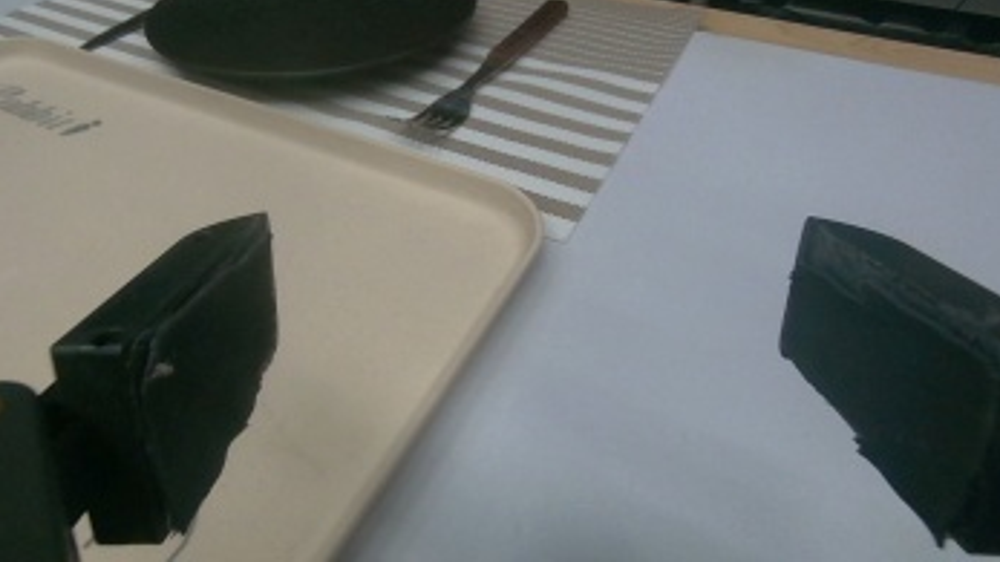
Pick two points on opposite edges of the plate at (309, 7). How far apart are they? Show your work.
Actual size ≈ 20.5 cm
Opposite edges: (142, 21), (473, 8)
Apparent size = √((473 − 142)² + (21 − 8)²) = 331 px
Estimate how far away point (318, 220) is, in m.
0.27
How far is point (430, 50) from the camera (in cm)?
39.8
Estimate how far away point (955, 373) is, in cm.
6.5
